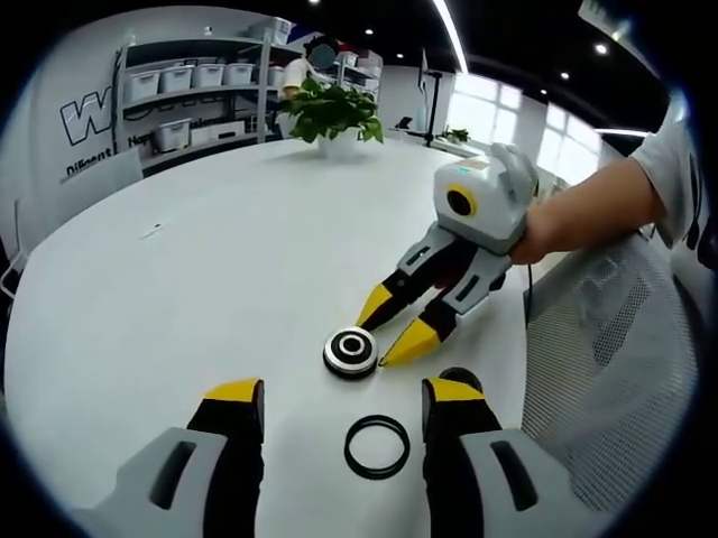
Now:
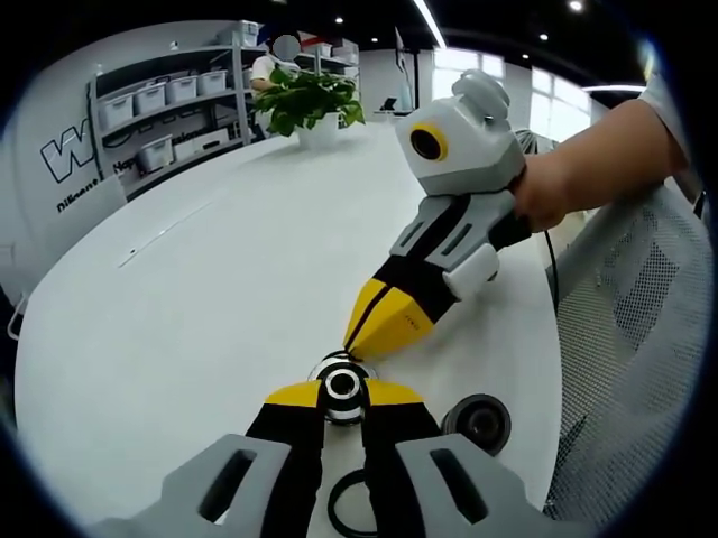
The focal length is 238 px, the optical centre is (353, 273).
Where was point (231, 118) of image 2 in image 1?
[250, 112]
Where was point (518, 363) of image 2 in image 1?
[491, 359]
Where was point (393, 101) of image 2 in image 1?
[408, 120]
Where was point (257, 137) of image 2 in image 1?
[274, 135]
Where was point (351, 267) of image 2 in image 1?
[366, 270]
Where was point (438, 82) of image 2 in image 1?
[454, 105]
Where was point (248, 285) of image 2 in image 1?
[279, 272]
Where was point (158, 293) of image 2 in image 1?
[189, 267]
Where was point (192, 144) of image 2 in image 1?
[208, 131]
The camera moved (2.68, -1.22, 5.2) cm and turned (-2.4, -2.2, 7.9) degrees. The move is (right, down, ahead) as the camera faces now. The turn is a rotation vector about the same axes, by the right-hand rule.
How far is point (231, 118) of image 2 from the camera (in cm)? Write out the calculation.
Same point in image 1: (250, 112)
Lens distortion: too large to triangulate
Depth ≈ 209.8 cm
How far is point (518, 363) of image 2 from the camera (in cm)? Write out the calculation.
Same point in image 1: (491, 359)
Lens distortion: too large to triangulate
Depth ≈ 13.9 cm
